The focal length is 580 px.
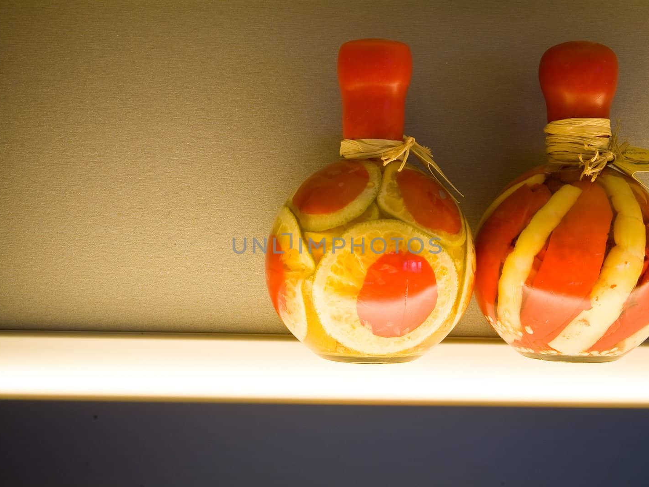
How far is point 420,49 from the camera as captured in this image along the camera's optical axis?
0.70 metres

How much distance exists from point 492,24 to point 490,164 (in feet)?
0.56

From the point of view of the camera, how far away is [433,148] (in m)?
0.71

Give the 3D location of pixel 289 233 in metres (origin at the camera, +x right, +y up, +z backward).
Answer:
(-0.03, 0.01, -0.54)

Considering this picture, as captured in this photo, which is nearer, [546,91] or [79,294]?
[546,91]

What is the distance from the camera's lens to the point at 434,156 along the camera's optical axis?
702mm

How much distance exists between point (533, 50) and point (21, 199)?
2.17 ft

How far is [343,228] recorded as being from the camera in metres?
0.52

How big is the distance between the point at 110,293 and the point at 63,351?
93 mm

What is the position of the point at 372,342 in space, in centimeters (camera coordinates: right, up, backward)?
(4, -9, -53)

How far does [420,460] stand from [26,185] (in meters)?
0.58

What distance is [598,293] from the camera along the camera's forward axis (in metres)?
0.51

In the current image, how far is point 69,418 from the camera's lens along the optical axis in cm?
65

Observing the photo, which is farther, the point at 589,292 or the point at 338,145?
the point at 338,145

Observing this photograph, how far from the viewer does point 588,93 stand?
1.86 feet

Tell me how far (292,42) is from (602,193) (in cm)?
40

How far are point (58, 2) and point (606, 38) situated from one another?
67cm

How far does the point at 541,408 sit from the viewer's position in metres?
0.63

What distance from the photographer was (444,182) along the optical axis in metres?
0.70

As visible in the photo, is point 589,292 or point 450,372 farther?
point 450,372

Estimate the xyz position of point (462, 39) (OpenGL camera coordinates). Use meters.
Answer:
(0.17, 0.25, -0.70)
